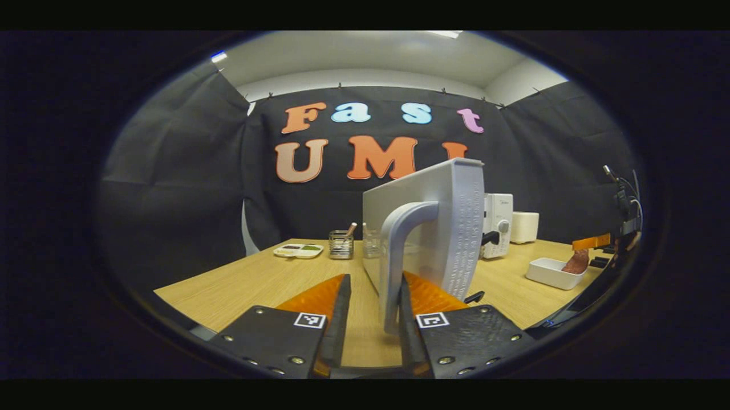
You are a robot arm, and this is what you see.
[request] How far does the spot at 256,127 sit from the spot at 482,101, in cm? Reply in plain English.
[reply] The straight-line distance between the spot at 482,101 and the spot at 256,127 is 179.9 centimetres.
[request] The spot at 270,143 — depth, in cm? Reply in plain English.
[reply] Seen from the camera, the spot at 270,143 lies at a depth of 100.4 centimetres.
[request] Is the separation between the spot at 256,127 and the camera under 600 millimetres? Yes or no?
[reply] No
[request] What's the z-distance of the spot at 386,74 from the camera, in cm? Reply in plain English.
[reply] The camera sees the spot at 386,74 at a depth of 126.1 centimetres.
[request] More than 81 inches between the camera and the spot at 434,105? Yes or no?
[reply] No
